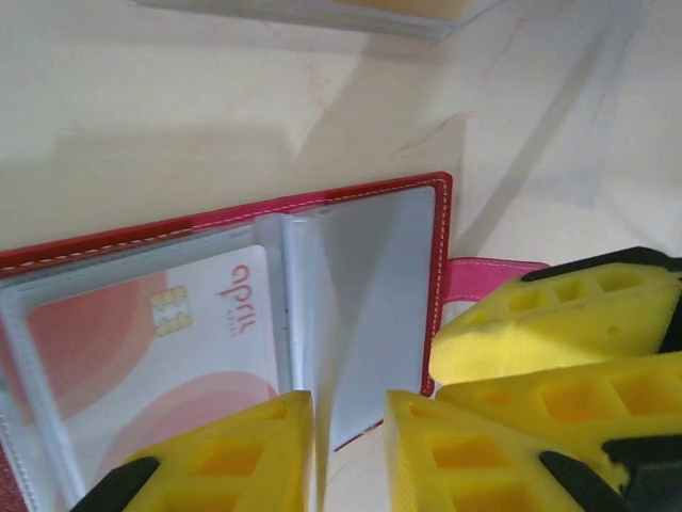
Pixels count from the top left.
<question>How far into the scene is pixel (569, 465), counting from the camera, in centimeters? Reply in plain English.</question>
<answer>The camera sees pixel (569, 465) at a depth of 6.0 centimeters.</answer>
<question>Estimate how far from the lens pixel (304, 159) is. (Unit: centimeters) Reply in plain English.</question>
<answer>The distance between the lens and pixel (304, 159) is 12.2 centimeters.</answer>
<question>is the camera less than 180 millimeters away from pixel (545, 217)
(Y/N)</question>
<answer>N.</answer>
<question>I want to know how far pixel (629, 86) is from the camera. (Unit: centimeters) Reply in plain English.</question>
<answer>From where the picture was taken, pixel (629, 86) is about 26.0 centimeters away.</answer>
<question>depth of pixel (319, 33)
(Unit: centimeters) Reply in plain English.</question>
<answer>Pixel (319, 33) has a depth from the camera of 11.3 centimeters.</answer>
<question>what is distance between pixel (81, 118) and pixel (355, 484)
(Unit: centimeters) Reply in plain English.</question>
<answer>Measured in 3D, the distance from pixel (81, 118) to pixel (355, 484) is 17.9 centimeters.</answer>
